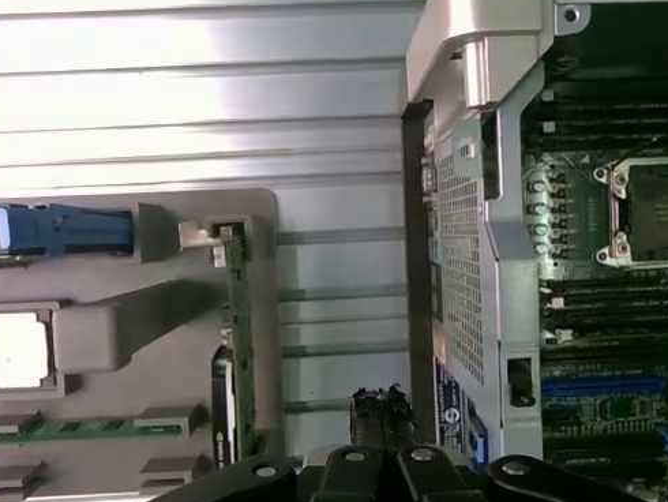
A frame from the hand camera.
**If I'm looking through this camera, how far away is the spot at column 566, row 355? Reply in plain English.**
Seen from the camera, the spot at column 566, row 355 lies at a depth of 358 mm.

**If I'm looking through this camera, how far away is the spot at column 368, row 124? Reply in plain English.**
Seen from the camera, the spot at column 368, row 124 lies at a depth of 374 mm.

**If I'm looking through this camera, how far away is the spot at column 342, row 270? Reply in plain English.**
Seen from the camera, the spot at column 342, row 270 lies at a depth of 379 mm.

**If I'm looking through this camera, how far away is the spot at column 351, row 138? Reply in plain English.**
Seen from the camera, the spot at column 351, row 138 lies at a depth of 375 mm.

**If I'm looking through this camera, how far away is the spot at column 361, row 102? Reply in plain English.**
Seen from the camera, the spot at column 361, row 102 lies at a depth of 374 mm.

